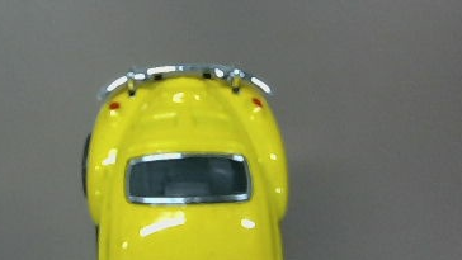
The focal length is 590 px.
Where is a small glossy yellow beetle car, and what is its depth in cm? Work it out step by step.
Position in the image: (187, 165)
Opposite edges: (98, 246), (280, 243)
Span in the image = √((280 − 98)² + (246 − 243)²) = 182 px
Real span ≈ 4.7 cm
Distance = focal length × real span ÷ span in the image = 590 × 4.7 ÷ 182 = 15.2 cm
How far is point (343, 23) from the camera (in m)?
0.277
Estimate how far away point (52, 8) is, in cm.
26.7
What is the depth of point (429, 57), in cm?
28.2
